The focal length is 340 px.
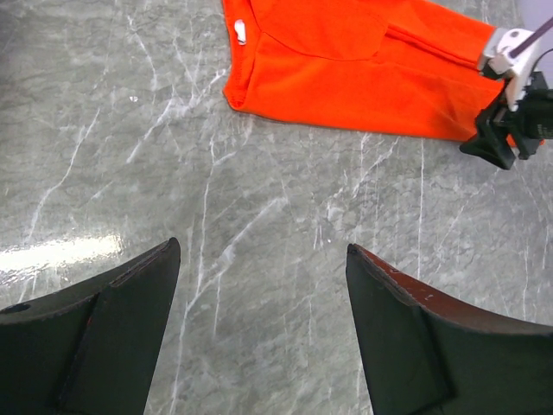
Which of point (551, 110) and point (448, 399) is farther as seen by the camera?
point (551, 110)

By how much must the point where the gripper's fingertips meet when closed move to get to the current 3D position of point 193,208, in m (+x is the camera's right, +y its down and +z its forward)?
(-0.075, -0.019, 0.186)

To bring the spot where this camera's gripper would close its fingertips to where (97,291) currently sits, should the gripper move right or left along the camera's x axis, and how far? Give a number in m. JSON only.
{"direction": "left", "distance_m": 0.041}

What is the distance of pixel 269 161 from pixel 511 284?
425 millimetres

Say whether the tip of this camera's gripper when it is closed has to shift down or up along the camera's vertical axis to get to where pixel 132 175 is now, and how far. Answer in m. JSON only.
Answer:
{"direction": "up", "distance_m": 0.050}

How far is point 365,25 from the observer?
47.1 centimetres

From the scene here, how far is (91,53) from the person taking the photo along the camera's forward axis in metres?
0.33

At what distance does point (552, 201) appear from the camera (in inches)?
23.68

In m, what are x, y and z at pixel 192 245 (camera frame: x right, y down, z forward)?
(-0.081, 0.034, 0.328)

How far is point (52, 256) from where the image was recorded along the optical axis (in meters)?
0.28

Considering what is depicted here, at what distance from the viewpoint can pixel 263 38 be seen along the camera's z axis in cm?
39.4

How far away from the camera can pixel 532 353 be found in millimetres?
45

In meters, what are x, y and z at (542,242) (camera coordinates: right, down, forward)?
(0.450, 0.055, 0.564)

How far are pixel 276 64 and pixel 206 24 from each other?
9.0cm

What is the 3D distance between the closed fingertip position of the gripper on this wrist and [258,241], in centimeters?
20.9

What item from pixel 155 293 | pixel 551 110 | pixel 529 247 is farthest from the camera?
pixel 529 247

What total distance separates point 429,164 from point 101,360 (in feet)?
1.62

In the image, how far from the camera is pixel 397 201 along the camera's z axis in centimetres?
44.8

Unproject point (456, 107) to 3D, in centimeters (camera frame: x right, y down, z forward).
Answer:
(28.6, -16.1, 52.9)

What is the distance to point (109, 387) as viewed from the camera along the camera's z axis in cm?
8.9

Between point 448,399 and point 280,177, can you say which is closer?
point 448,399

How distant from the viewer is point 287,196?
381 millimetres

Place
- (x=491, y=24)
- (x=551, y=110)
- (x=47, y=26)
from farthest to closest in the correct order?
(x=491, y=24), (x=551, y=110), (x=47, y=26)

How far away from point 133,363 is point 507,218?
604mm

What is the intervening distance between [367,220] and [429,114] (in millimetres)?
205

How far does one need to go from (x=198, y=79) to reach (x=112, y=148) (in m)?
0.12

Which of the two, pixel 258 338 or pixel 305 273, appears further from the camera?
pixel 305 273
